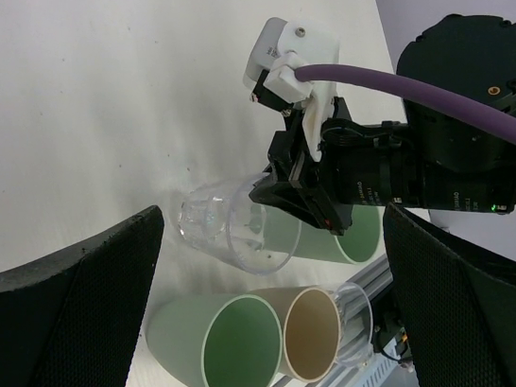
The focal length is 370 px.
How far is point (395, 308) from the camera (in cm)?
59.5
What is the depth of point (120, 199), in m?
0.331
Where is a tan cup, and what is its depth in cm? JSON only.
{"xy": [307, 310], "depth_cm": 36.3}
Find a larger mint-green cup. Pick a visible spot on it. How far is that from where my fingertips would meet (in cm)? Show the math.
Where the fingertips would meet: pixel (269, 211), depth ≈ 14.9 cm
Larger mint-green cup: pixel (218, 343), depth ≈ 33.2 cm
Forward = object depth − fingertip depth = 33.2 − 14.9 = 18.3 cm
Right of the fingertips ≈ -4.8 cm
Down from the fingertips ≈ 14.2 cm
Distance = √(forward² + right² + down²) = √(18.3² + (-4.8)² + 14.2²) = 23.7 cm
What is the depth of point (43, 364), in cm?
7.6
